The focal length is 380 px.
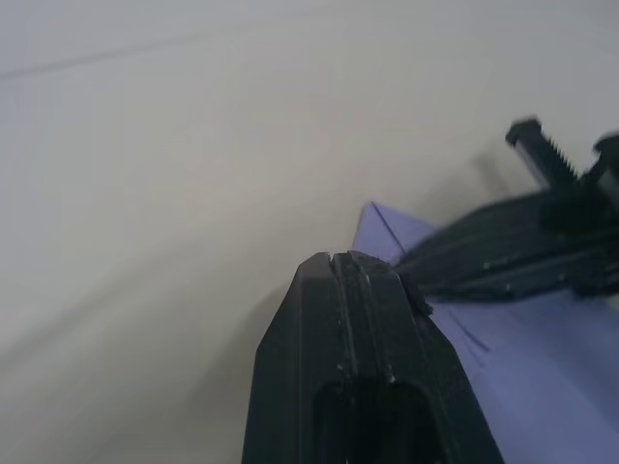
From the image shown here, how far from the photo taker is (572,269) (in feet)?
0.388

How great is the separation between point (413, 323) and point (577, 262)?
0.086 metres

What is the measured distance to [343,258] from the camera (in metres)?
0.082

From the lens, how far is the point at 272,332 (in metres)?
0.068

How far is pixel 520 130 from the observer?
0.173 meters

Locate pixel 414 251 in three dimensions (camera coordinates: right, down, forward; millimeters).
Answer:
(35, 7, 130)

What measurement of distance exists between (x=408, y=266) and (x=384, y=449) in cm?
7.2

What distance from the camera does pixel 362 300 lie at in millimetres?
67

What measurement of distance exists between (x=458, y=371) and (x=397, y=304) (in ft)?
0.048

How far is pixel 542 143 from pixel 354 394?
0.160 meters

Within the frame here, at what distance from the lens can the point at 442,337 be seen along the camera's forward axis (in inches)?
2.59

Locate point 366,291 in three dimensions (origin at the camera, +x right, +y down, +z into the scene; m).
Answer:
(0.010, 0.011, 0.069)

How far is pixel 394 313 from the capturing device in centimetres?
6.5

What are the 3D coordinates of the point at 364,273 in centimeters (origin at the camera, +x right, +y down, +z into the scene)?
(1.0, 0.8, 7.4)

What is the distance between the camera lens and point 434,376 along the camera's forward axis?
58mm

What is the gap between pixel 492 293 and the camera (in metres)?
0.119

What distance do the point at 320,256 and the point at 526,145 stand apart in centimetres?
13.0
